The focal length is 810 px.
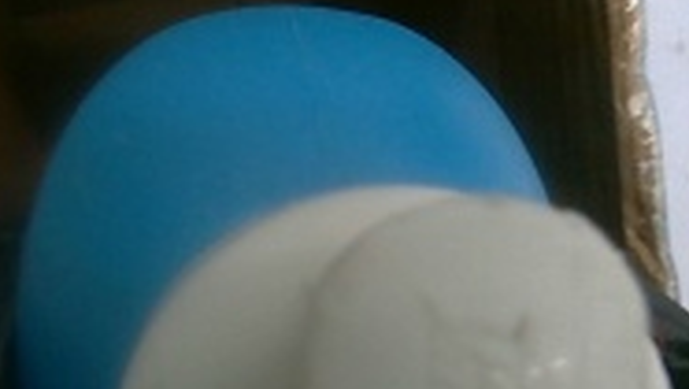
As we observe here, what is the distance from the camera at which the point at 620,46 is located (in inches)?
4.03

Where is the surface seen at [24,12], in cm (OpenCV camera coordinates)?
(-9.4, -5.4, 22.5)

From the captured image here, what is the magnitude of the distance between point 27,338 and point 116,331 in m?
0.012

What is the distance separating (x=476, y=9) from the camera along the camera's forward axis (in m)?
0.135

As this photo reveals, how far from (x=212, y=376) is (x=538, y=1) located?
3.08 inches

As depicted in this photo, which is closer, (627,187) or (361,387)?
(361,387)

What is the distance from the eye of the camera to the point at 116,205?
7.3 centimetres

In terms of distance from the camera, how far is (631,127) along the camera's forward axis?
0.102 meters

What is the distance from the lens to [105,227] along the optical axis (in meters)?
0.073

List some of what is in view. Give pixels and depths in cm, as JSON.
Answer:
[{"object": "white cap", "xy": [283, 387], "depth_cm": 5.7}]

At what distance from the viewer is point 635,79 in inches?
4.03

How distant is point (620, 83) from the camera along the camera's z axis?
10.2 cm

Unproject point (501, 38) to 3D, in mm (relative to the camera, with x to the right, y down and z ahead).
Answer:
(23, -23, 128)

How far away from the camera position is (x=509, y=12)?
0.409ft

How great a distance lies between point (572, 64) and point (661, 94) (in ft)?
0.625

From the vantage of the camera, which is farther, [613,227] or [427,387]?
[613,227]

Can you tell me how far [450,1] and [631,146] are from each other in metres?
0.054
